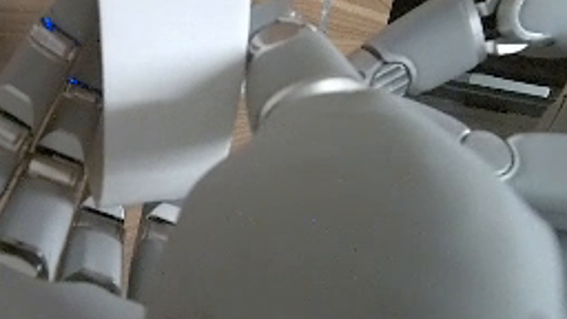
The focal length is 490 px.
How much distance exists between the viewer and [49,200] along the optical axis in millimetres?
108

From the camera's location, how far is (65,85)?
119 millimetres

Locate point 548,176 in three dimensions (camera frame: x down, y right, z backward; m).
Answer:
(0.004, 0.061, -0.147)

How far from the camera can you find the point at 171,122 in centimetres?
11.8

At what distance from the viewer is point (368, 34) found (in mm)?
744

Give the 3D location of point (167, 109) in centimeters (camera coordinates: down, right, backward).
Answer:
(-1.1, -2.8, -11.6)

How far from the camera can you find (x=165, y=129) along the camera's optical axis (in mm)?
119

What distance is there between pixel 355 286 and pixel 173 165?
0.258ft

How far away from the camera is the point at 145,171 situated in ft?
0.40

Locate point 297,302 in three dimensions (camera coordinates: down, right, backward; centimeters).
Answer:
(1.4, 0.1, -5.6)

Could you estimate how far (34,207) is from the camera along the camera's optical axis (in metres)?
0.10

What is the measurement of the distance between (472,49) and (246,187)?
0.12 meters

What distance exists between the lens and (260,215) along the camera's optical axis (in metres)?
0.06

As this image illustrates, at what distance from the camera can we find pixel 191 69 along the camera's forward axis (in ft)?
0.37
